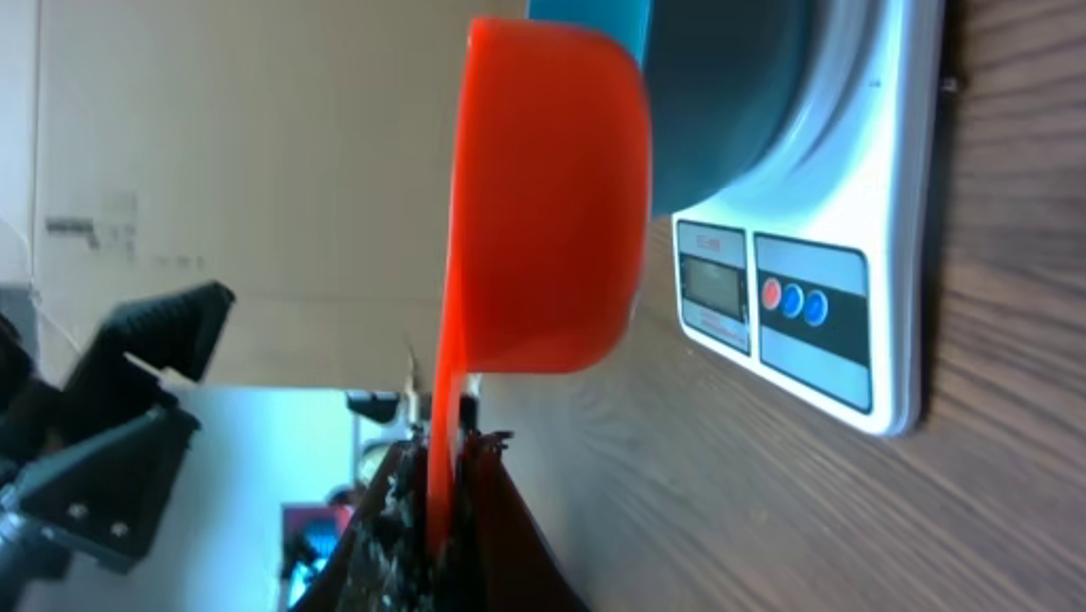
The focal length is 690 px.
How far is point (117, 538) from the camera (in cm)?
31.4
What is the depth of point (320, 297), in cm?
111.1
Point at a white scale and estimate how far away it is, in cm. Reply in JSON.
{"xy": [797, 248], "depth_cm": 25.5}
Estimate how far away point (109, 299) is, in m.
1.065
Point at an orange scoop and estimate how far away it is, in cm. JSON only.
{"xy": [553, 117], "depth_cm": 9.9}
